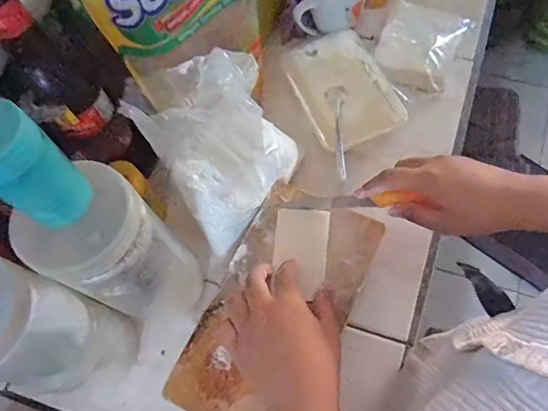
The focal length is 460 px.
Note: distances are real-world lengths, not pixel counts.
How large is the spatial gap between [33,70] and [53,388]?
29.4cm

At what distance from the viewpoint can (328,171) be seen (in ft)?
1.897

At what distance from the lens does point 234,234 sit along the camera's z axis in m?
0.500

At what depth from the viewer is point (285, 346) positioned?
1.190 ft

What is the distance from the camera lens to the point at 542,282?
18.06 inches

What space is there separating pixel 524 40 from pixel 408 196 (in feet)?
5.116

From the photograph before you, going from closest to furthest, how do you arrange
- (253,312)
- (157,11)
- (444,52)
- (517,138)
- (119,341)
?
(253,312) < (157,11) < (119,341) < (444,52) < (517,138)

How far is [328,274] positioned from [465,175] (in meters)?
0.160

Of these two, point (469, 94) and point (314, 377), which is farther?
point (469, 94)

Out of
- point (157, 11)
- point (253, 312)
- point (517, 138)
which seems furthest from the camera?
point (517, 138)

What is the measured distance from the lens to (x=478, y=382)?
233mm

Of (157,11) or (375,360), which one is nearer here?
(157,11)

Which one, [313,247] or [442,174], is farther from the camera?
[313,247]

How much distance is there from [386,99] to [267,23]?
21.0cm

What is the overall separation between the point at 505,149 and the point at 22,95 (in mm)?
1517

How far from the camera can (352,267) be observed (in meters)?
0.453

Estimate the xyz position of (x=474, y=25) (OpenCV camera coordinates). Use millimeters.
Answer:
(280, -250, 628)

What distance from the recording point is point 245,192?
48.3 centimetres

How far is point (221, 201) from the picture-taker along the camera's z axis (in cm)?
48.1

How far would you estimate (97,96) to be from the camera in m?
0.490

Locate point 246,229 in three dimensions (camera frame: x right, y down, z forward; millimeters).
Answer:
(-29, 26, 495)

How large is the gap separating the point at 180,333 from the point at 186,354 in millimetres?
72

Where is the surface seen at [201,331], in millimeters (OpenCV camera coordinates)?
(-70, 125, 452)
